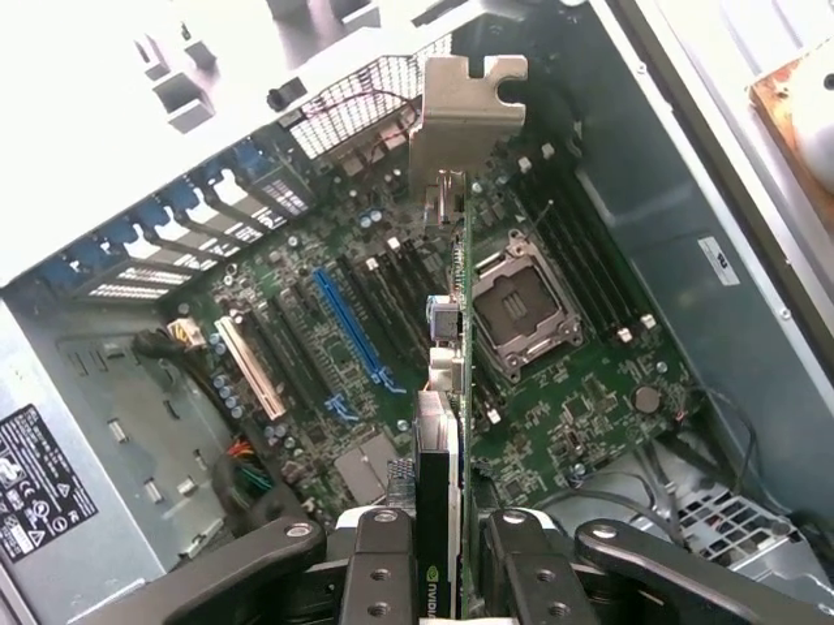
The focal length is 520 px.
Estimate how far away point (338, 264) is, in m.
0.388
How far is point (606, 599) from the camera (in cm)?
9.4
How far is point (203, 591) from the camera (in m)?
0.079
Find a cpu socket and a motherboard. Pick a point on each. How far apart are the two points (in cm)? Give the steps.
Cpu socket: pixel (525, 311), depth ≈ 39.2 cm
Motherboard: pixel (308, 326), depth ≈ 39.6 cm
Gap across the image ≈ 16.7 cm
Depth gap = 39.6 − 39.2 = 0.4 cm
Total distance = √(gap across the image² + depth gap²) = √(16.7² + 0.4²) = 16.7 cm
